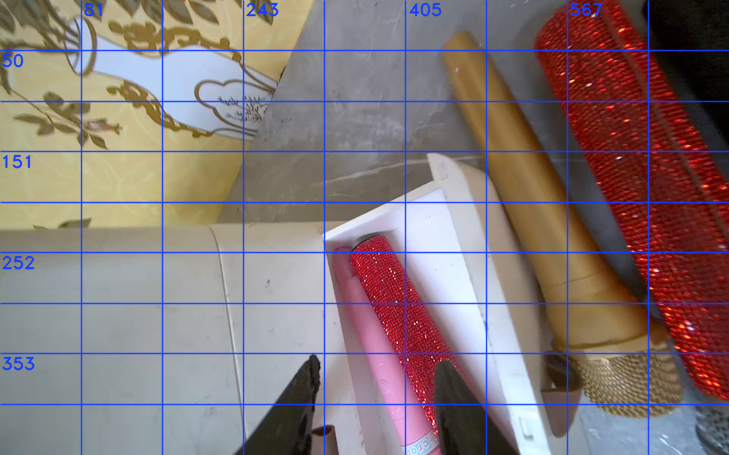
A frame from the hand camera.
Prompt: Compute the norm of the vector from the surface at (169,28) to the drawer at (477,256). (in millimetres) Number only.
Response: 420

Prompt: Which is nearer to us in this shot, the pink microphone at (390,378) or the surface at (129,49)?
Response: pink microphone at (390,378)

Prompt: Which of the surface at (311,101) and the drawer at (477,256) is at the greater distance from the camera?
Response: surface at (311,101)

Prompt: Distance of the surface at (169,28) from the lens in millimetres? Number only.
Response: 308

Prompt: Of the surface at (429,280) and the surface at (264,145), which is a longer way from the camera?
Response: surface at (264,145)

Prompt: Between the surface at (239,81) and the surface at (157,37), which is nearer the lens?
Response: surface at (157,37)

